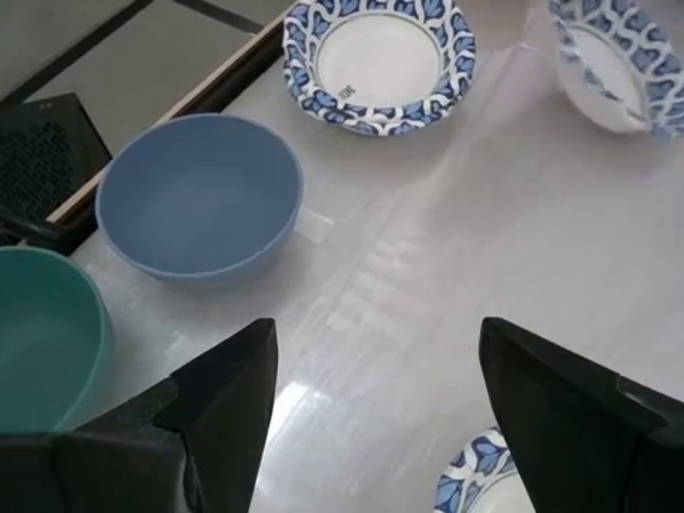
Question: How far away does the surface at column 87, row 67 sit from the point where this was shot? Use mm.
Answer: 1651

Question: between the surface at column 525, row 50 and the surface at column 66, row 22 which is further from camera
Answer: surface at column 66, row 22

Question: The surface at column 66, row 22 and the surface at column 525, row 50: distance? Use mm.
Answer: 1897

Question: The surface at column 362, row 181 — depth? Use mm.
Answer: 450

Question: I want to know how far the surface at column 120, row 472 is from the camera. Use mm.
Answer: 44

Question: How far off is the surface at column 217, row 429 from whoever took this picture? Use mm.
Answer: 68

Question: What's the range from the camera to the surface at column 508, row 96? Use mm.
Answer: 524

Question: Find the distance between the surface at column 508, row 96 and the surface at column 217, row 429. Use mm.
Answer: 542

